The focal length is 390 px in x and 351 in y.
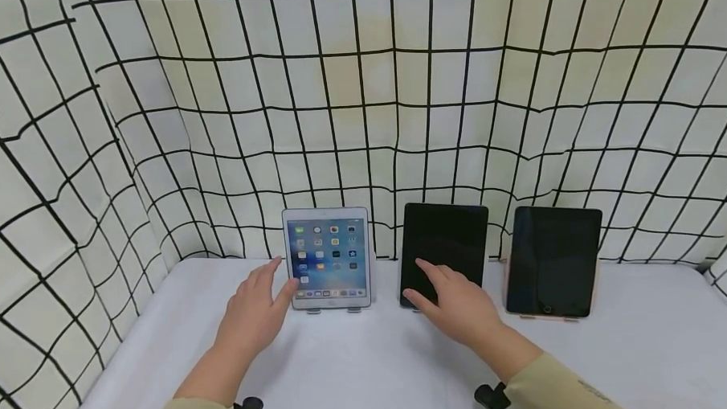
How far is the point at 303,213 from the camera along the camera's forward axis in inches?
24.41

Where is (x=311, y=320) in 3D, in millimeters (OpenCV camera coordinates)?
(-85, 212, 662)

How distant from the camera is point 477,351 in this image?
483 millimetres

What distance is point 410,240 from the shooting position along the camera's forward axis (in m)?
0.634

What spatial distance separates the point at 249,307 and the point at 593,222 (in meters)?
0.527

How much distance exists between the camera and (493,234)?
71.6 centimetres

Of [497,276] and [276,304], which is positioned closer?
[276,304]

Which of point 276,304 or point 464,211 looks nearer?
point 276,304

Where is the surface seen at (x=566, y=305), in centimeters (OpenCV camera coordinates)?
(33.2, 18.3, 63.2)

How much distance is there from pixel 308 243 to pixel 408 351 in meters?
0.241

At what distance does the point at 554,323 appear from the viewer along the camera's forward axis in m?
0.636

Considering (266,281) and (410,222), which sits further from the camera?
(410,222)

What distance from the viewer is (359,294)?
0.664 m

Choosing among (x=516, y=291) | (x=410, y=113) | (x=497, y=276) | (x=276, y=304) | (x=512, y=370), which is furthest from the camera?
(x=497, y=276)

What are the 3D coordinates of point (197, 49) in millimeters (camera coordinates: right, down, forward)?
(-228, -237, 541)

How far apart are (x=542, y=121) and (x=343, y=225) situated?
0.361 metres

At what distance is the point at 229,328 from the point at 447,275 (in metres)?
0.296

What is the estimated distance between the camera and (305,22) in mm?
502

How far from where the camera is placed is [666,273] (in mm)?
702

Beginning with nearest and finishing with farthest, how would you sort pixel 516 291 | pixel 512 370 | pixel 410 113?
pixel 512 370 → pixel 410 113 → pixel 516 291

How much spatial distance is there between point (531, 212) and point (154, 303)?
25.54 inches

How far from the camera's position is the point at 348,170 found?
66.7 cm

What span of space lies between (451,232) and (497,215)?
125 millimetres
